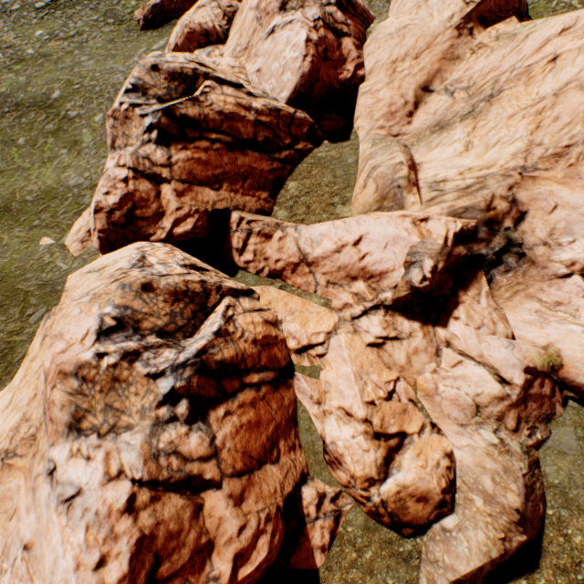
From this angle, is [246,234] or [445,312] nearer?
[445,312]

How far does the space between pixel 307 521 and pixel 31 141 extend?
38121 mm

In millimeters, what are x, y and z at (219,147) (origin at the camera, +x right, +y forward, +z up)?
(-4678, 18828, 9326)

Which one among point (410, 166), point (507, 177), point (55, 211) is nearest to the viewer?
point (507, 177)

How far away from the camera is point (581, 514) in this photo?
11.4 m

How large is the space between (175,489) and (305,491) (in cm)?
555

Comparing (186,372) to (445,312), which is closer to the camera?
(186,372)

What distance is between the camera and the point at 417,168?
18312 mm

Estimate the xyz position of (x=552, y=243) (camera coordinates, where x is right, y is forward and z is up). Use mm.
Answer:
(12519, 14031, 2346)

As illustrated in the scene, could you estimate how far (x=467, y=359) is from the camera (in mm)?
13398

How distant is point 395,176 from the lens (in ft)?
54.9

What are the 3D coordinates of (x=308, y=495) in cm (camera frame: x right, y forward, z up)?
(73, 1262, -878)

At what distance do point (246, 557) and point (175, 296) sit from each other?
10.5 m

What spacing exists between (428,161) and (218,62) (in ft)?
67.4

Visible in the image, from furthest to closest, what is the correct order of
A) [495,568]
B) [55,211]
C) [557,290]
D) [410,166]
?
[55,211] → [410,166] → [557,290] → [495,568]

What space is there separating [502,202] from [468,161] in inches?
145

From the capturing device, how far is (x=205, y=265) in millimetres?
17641

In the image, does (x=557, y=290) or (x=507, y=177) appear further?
(x=507, y=177)

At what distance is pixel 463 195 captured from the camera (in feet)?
50.4

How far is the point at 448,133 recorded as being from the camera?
1839 centimetres

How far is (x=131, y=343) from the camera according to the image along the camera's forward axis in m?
11.9

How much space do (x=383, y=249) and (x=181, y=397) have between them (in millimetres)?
11930

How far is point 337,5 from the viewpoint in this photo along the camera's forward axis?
22625 mm
